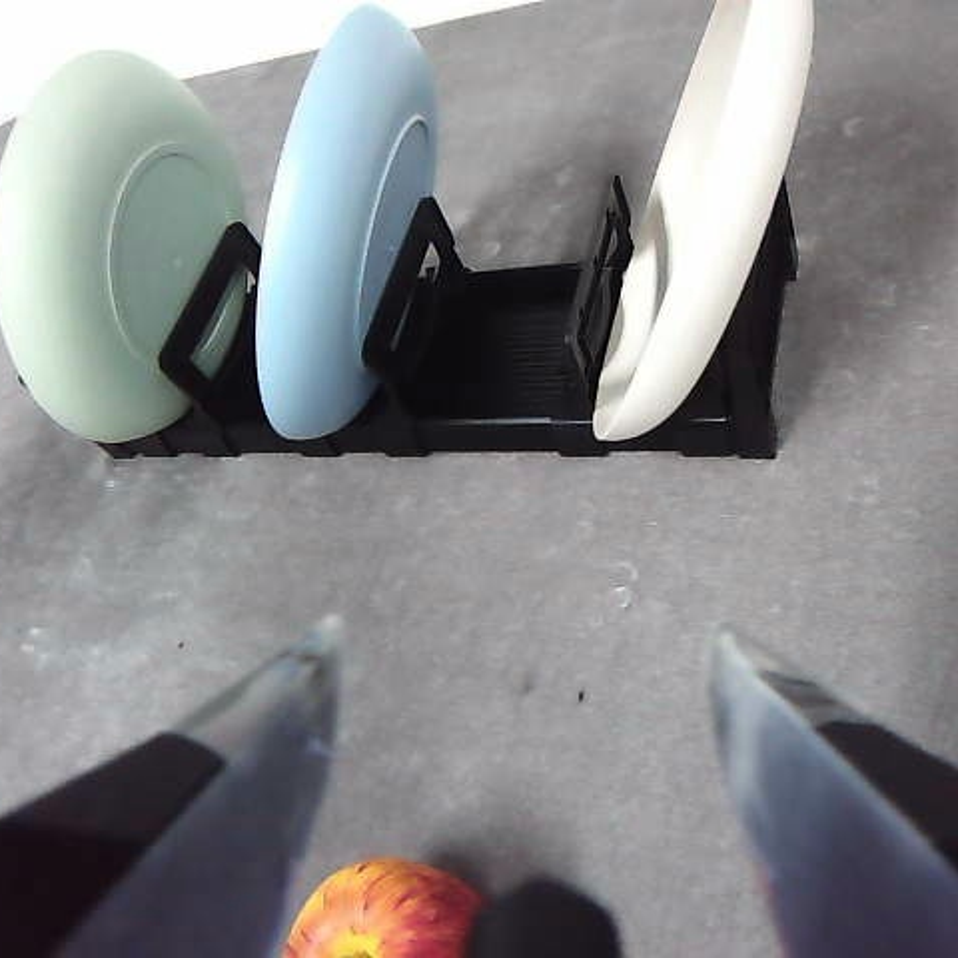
sideways move needed to align with the blue plate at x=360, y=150?
Answer:
Left: 64 mm
Tell me the end-effector-frame translation to the apple.
Answer:
Left: 46 mm; down: 158 mm; forward: 102 mm
how far forward along the gripper's axis is the blue plate relative to the finger tips
Answer:
255 mm
